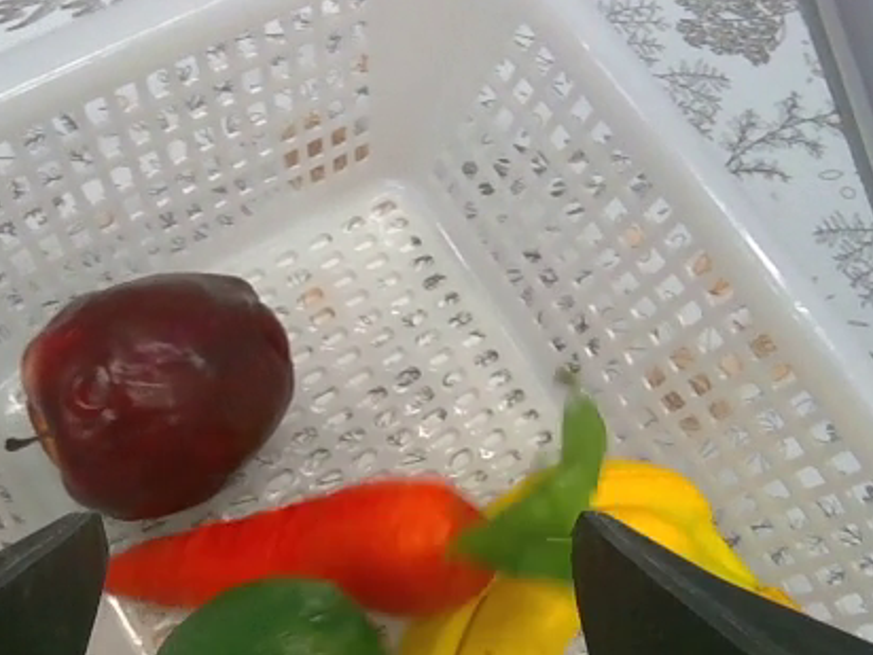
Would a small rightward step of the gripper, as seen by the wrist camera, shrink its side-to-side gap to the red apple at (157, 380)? no
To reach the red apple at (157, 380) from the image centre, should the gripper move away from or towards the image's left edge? towards
